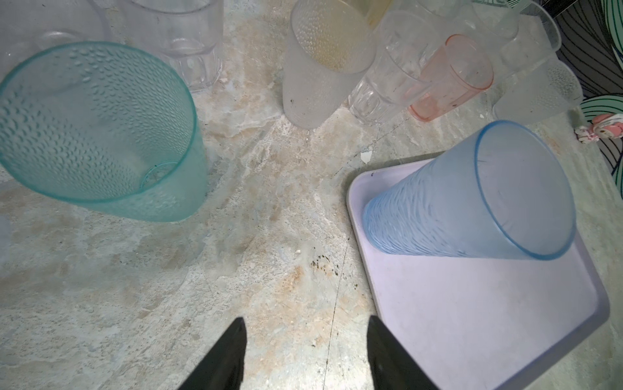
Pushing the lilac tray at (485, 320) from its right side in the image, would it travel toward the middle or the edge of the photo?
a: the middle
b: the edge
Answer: a
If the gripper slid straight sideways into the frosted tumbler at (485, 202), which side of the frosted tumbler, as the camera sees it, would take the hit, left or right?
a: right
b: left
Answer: b
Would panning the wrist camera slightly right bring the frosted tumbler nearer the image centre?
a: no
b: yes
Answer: b
